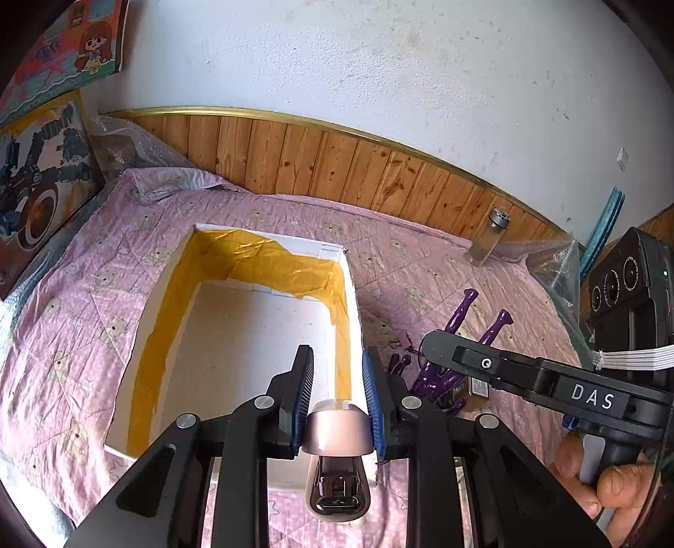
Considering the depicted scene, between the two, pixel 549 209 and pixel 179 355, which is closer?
pixel 179 355

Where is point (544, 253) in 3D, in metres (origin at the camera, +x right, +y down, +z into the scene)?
(0.837, -0.132, 0.794)

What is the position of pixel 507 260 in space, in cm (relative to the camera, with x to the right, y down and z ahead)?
(64.5, -9.5, 82.5)

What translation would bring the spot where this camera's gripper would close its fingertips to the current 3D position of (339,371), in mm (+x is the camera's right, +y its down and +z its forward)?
(3, 71, 178)

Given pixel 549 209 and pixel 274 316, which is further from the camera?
pixel 549 209

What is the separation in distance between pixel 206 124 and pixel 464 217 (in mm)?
803

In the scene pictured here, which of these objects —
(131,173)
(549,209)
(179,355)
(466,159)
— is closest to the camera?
(179,355)

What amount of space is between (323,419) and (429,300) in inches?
19.29

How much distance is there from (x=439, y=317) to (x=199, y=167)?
72.4 centimetres

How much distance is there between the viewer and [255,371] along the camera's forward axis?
323 mm

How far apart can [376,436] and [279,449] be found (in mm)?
32

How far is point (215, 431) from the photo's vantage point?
0.07m

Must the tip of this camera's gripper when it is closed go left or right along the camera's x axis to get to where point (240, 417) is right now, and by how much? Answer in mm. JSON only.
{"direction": "left", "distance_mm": 30}

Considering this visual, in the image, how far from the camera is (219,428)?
69 mm

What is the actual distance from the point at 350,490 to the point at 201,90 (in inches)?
30.38

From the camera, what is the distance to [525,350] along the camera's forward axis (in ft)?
1.63

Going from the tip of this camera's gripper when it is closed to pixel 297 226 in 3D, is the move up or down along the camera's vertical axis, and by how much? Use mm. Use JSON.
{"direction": "up", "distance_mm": 175}

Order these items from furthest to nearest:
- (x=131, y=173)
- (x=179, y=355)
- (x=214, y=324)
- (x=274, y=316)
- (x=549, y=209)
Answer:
(x=549, y=209) > (x=131, y=173) > (x=274, y=316) > (x=214, y=324) > (x=179, y=355)

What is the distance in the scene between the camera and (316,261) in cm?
38.3

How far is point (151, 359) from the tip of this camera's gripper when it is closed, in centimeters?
23.0

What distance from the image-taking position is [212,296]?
0.38 metres

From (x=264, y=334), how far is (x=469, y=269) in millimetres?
595

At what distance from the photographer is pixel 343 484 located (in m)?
0.07

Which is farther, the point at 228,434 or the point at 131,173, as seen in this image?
the point at 131,173

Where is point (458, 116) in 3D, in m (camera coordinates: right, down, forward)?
(0.321, -0.447, 0.521)

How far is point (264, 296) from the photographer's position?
41.2 cm

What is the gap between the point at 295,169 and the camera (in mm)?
631
